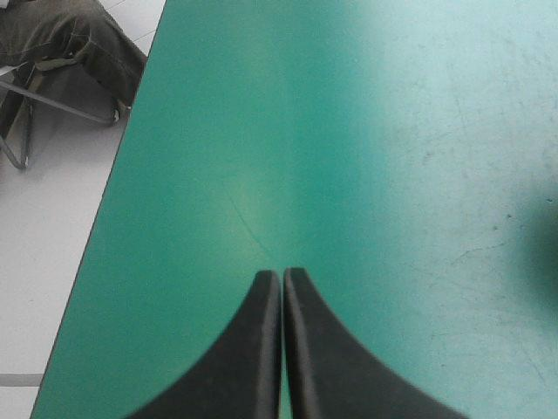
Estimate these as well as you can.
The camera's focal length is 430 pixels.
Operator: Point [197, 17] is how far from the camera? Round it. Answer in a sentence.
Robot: The distance between the lens and point [197, 17] is 53 centimetres.
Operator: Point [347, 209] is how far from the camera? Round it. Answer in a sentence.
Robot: The distance between the lens and point [347, 209] is 34 centimetres.
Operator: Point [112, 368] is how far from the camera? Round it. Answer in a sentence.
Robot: The distance between the lens and point [112, 368] is 32 centimetres.
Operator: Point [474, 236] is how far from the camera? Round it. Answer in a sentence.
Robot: The distance between the lens and point [474, 236] is 30 centimetres.
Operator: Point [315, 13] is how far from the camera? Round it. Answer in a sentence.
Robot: The distance between the lens and point [315, 13] is 48 centimetres.
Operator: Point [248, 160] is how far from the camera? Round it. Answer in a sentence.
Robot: The distance between the lens and point [248, 160] is 39 centimetres.
